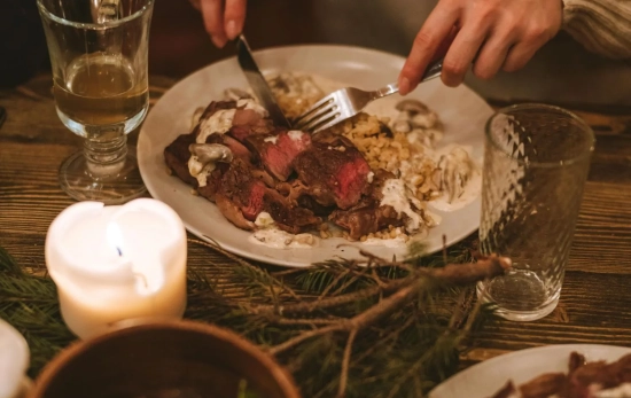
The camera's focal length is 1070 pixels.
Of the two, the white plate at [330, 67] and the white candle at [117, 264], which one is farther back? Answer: The white plate.
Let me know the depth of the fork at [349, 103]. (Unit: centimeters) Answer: 76.5 cm.
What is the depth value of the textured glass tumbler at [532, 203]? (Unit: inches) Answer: 24.5 in.
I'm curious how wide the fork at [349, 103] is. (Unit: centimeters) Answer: 2.0 cm.
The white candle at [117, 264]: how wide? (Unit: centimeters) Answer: 7.4 cm.
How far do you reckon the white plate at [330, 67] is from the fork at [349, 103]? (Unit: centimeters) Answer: 9.6 cm.
